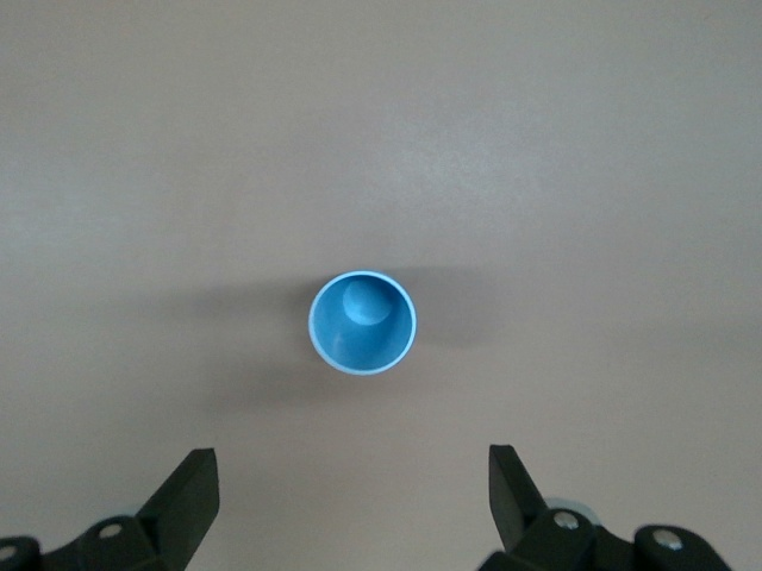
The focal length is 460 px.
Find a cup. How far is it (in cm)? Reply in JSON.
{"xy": [363, 321], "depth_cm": 44.8}
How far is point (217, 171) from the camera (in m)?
0.428
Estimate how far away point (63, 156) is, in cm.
42.8
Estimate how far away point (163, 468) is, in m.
0.471
